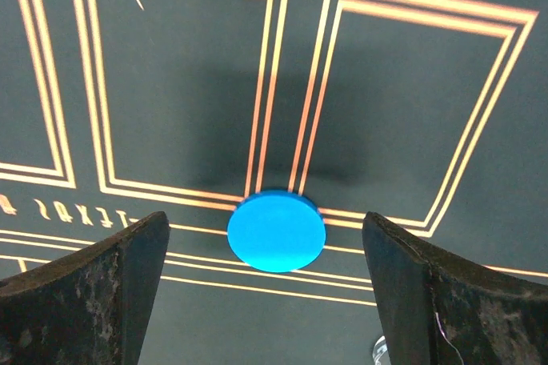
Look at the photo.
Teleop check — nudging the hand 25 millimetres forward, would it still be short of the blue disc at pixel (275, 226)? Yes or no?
No
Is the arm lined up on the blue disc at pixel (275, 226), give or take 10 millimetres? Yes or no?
No
